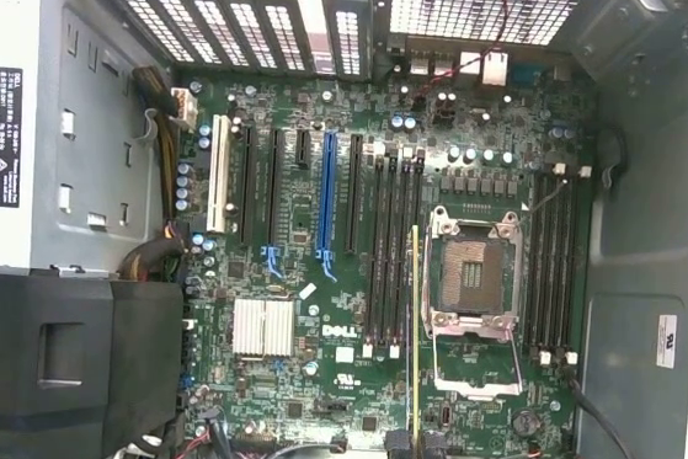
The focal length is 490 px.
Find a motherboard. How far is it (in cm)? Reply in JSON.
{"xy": [310, 177], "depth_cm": 37.6}
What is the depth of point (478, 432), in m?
0.388
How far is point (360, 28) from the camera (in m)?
0.297
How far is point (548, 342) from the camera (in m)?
0.382
